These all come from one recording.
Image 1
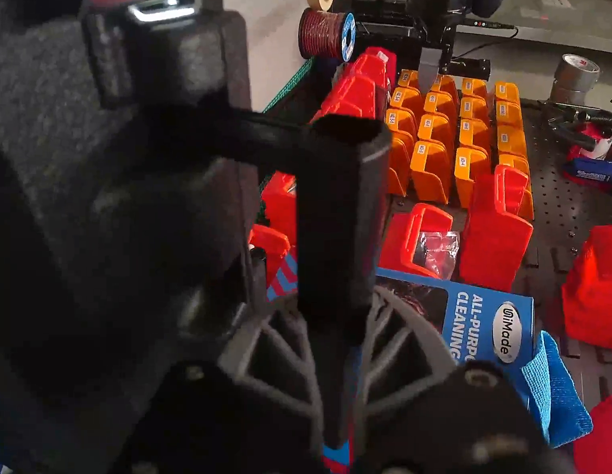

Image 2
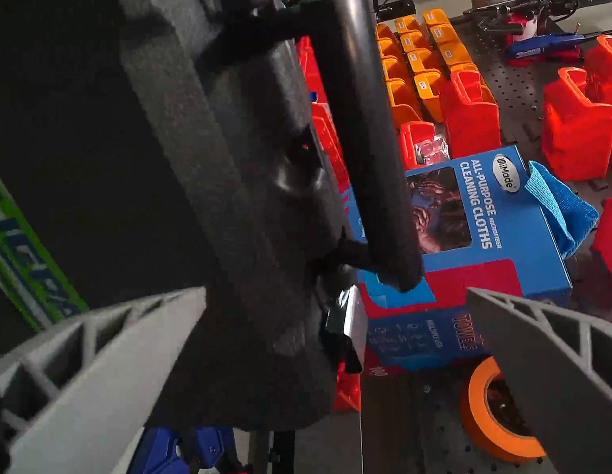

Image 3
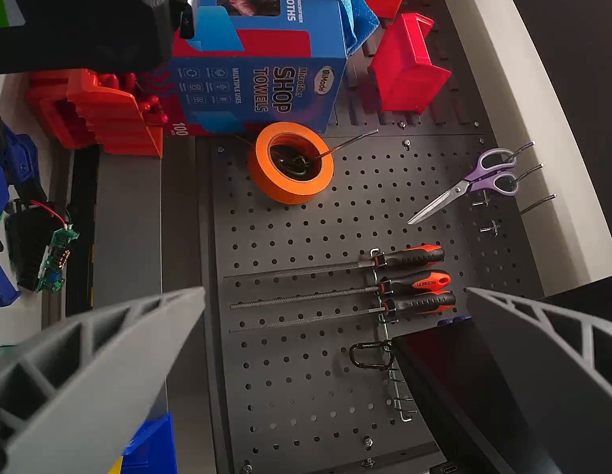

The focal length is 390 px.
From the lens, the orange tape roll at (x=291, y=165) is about 0.55 meters away.
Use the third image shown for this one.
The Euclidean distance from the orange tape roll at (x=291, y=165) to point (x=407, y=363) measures 0.32 meters.
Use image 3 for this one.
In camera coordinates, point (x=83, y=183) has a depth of 0.52 meters.
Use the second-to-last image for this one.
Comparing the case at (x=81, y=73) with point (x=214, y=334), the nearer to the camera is the case at (x=81, y=73).
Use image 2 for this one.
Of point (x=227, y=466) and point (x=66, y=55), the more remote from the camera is point (x=227, y=466).
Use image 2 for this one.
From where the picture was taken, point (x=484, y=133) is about 0.56 meters away.
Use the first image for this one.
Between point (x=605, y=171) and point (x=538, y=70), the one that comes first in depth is point (x=605, y=171).
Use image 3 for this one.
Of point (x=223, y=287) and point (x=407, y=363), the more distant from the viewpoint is point (x=223, y=287).
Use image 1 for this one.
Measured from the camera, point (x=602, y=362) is 0.46 meters away.
